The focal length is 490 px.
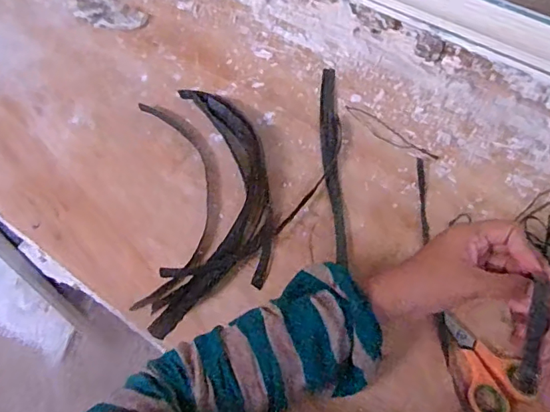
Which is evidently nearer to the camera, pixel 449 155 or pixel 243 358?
pixel 243 358

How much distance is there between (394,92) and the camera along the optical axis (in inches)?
24.51

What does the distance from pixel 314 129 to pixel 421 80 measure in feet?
0.517

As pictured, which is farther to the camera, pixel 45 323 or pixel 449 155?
pixel 45 323

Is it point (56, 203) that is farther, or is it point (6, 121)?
point (6, 121)

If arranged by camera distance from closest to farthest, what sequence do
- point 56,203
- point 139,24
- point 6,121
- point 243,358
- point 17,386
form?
1. point 243,358
2. point 56,203
3. point 6,121
4. point 139,24
5. point 17,386

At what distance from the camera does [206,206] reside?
529mm

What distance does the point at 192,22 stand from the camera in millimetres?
693

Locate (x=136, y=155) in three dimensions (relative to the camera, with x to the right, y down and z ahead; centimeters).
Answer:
(-16.0, -5.9, 56.6)

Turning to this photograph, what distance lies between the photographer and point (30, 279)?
2.744 ft

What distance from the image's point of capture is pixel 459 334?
0.462 metres

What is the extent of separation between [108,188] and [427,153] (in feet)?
1.191

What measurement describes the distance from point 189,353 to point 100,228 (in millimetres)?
197

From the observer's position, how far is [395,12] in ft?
2.136

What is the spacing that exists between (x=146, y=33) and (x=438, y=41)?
1.267 ft

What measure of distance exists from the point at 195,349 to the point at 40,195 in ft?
0.897

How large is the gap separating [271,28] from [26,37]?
1.097ft

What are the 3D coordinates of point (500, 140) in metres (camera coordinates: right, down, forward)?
(0.263, -0.077, 0.584)

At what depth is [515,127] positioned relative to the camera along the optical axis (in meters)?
0.591

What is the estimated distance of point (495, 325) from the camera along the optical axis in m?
0.459

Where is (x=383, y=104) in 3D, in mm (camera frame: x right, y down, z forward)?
(133, -125, 612)

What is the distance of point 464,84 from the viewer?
61.6 cm

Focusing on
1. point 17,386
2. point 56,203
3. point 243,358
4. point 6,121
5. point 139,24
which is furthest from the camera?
point 17,386
